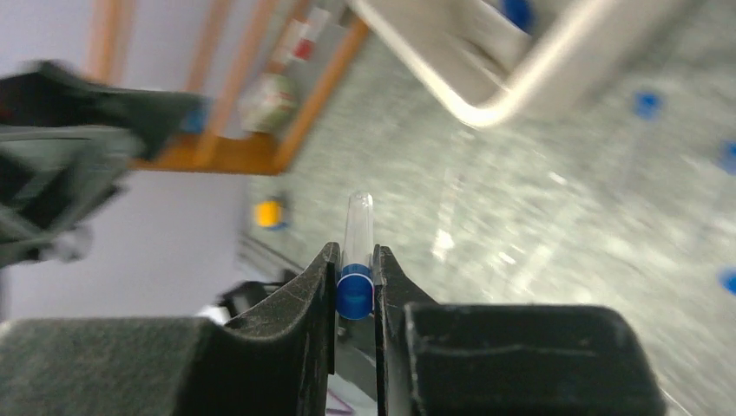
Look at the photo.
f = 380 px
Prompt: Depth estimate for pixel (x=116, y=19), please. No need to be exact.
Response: 45 centimeters

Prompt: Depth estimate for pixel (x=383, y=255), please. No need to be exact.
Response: 13 centimeters

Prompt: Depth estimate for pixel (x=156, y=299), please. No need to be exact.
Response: 75 centimeters

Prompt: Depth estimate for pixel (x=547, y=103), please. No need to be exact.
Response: 28 centimeters

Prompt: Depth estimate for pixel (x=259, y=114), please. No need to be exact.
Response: 66 centimeters

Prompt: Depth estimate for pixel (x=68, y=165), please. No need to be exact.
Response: 21 centimeters

